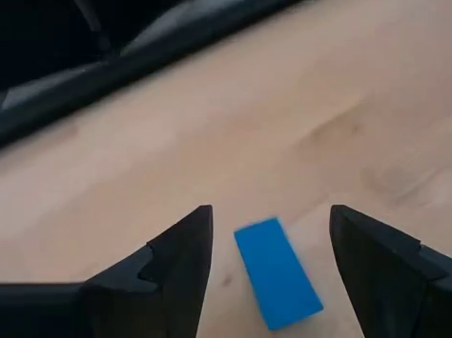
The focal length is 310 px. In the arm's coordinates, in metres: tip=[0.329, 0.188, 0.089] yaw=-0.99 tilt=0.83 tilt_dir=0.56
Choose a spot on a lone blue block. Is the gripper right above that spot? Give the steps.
Lone blue block: pixel (277, 272)
Spot straight below the gripper: (254, 265)
Error right in the image ≈ 0.013 m
Error up in the image ≈ -0.004 m
Image right, in the arm's axes = (cos(yaw), sin(yaw)) = (cos(-0.99), sin(-0.99)) = (0.549, -0.836)
Image up, in the arm's axes = (-sin(yaw), cos(yaw)) = (0.836, 0.549)
Move = error right · image right + error up · image up = 0.013 · (0.549, -0.836) + (-0.004) · (0.836, 0.549) = (0.004, -0.013) m
New position = tip + move = (0.329, 0.188) + (0.004, -0.013) = (0.333, 0.175) m
Length of the move = √(0.004² + (-0.013)²) = 0.014 m
Lined up (within 0.02 m)? 0.014 < 0.02, so yes
